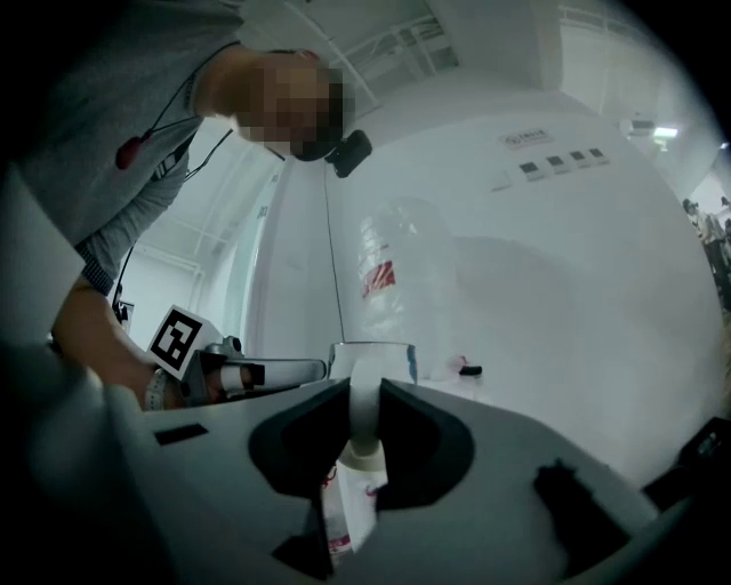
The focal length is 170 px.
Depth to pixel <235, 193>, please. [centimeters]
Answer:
approx. 213.3 cm
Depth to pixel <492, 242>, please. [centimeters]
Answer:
approx. 46.3 cm
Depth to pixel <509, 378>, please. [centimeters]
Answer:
approx. 34.8 cm
